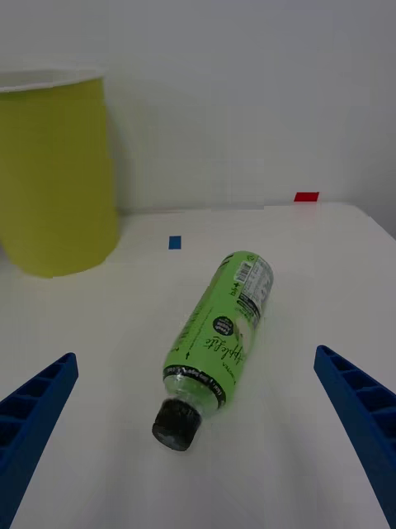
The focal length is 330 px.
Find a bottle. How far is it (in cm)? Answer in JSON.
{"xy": [218, 331], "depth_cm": 26.8}
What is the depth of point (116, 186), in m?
0.55
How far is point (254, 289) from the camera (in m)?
0.32
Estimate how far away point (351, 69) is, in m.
0.46
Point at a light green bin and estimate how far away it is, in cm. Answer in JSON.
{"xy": [54, 174], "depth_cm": 35.1}
